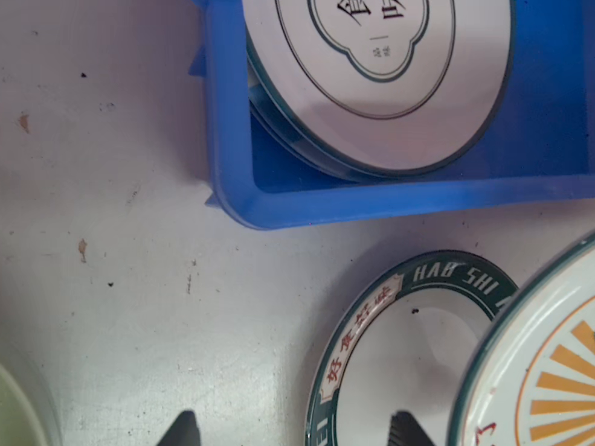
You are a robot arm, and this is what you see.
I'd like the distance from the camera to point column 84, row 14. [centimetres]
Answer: 20.2 cm
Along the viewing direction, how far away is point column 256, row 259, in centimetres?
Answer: 24.3 cm
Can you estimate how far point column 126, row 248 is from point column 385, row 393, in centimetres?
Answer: 19.3 cm
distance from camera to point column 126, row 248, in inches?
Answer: 8.4 in
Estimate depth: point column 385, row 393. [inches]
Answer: 11.2 in
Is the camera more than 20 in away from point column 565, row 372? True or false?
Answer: false
